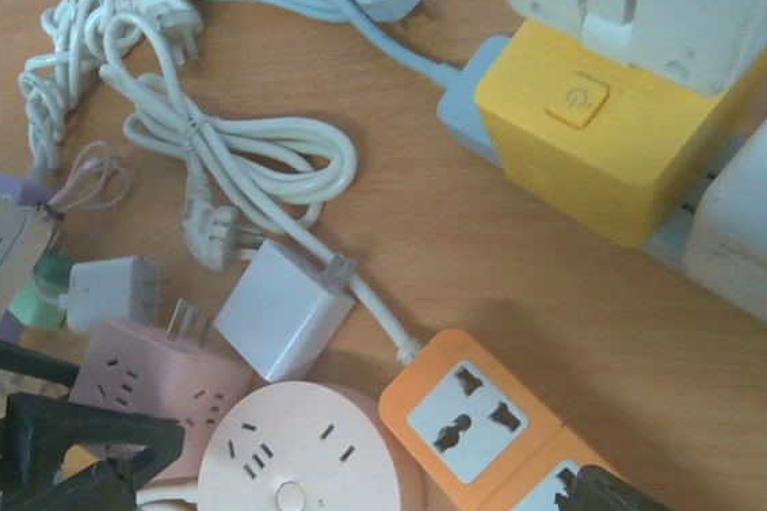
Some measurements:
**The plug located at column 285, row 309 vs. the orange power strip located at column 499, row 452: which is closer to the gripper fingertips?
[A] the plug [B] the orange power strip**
[B]

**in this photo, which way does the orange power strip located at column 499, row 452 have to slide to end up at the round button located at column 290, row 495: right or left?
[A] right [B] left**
[B]

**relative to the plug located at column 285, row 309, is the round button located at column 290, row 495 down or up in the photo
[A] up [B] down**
[B]

